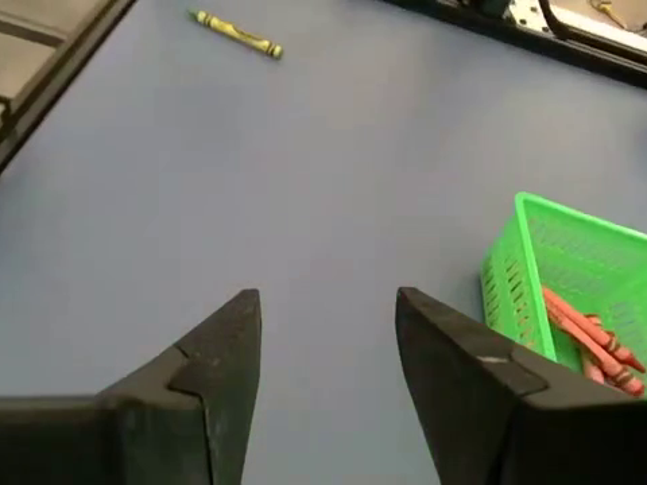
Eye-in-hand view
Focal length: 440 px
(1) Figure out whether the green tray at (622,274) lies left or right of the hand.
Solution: right
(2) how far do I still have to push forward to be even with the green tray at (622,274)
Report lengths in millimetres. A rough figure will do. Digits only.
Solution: 152
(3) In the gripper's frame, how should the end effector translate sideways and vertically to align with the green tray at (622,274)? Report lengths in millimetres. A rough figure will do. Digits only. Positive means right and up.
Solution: [198, -59]
